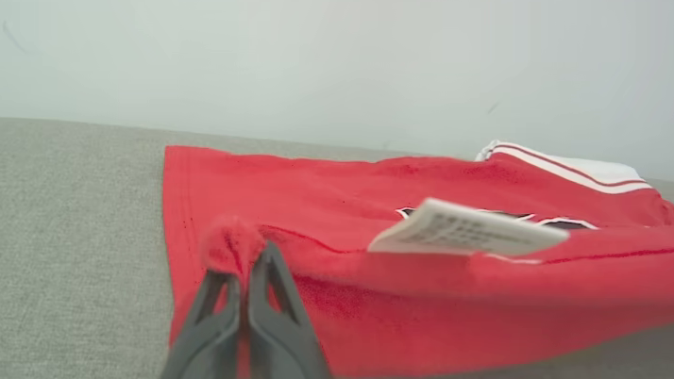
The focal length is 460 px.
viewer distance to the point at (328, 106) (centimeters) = 56.5
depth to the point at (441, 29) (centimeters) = 54.6
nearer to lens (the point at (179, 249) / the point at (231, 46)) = point at (179, 249)
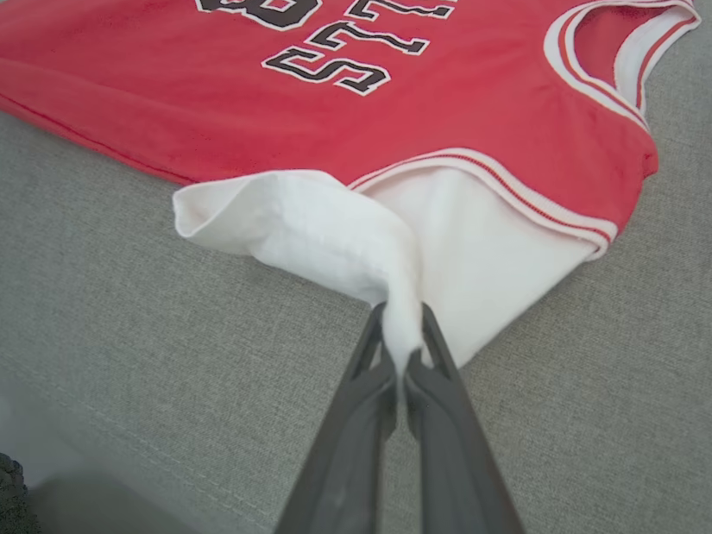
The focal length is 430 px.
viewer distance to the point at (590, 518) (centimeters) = 13.0
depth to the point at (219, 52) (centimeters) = 24.9
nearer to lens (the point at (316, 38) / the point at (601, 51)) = point at (601, 51)
